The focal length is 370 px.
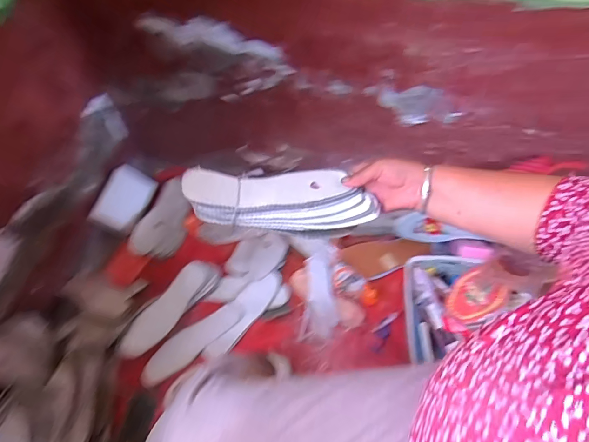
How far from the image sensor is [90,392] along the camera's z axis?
0.71 m

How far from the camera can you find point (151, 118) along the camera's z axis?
952 mm

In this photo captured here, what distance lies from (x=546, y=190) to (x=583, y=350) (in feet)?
0.88

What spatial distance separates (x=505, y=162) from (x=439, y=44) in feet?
1.21

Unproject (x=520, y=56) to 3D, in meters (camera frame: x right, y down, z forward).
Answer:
(0.402, -0.292, 0.659)

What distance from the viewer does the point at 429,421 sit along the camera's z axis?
254 mm

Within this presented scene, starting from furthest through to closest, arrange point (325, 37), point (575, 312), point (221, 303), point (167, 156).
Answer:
point (167, 156) → point (221, 303) → point (325, 37) → point (575, 312)

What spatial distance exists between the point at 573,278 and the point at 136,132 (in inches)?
39.42

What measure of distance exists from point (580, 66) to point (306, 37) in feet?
1.62

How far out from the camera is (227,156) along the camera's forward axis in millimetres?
1028

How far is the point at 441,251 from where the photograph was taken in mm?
852

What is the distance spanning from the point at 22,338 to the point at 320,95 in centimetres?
77.7

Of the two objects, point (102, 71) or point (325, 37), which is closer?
point (325, 37)

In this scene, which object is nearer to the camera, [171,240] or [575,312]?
[575,312]

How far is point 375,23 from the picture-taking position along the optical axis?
654 millimetres

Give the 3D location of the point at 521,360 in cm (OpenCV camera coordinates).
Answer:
(13.9, 8.5, 22.7)

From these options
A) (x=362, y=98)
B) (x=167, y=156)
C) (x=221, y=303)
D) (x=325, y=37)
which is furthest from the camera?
(x=167, y=156)

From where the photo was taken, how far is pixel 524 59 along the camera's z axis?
66.3cm

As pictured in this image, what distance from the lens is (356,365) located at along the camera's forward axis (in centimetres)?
76.9

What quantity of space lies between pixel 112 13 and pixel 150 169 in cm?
46.3

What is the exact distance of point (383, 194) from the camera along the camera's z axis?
527 mm

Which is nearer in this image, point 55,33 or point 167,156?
point 55,33

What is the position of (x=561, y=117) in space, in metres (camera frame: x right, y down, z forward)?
(0.543, -0.209, 0.753)
